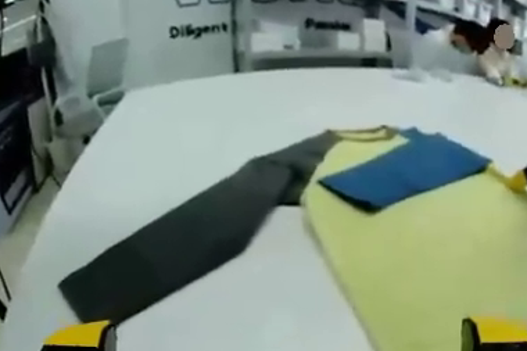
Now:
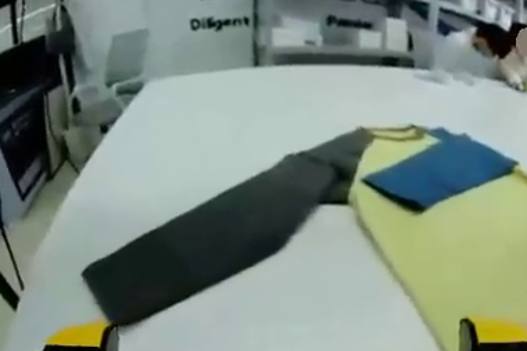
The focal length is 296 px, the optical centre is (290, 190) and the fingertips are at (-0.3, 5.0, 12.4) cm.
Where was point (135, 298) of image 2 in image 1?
[109, 305]
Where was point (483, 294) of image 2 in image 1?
[447, 293]
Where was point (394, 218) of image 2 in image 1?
[345, 219]
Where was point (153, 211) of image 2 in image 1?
[134, 218]
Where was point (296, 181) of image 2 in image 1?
[257, 184]
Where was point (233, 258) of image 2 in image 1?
[196, 263]
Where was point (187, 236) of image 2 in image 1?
[156, 243]
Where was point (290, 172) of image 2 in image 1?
[252, 176]
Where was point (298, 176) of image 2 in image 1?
[260, 180]
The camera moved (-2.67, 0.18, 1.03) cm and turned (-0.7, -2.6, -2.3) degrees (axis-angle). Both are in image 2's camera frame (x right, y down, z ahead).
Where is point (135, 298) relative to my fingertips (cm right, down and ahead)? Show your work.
Same point in image 1: (109, 305)
Lens distortion: too large to triangulate
Depth by eye ≈ 20.9 cm
Right of the camera ≈ -12.9 cm
Down from the camera ≈ 8.9 cm
From the fingertips = (right, down, depth) − fingertips = (-12.9, 8.9, 20.9) − (-0.3, 5.0, 12.4) = (-12.6, 3.9, 8.5) cm
If I closed now, would that point be between the fingertips? no
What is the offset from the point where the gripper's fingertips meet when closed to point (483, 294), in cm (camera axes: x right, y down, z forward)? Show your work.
Same point in image 1: (447, 293)
Lens distortion: too large to triangulate
Depth by eye ≈ 21.1 cm
Right of the camera ≈ 17.2 cm
Down from the camera ≈ 9.3 cm
From the fingertips = (right, down, depth) − fingertips = (17.2, 9.3, 21.1) − (-0.3, 5.0, 12.4) = (17.5, 4.3, 8.7) cm
If I closed now, would that point be between the fingertips? no
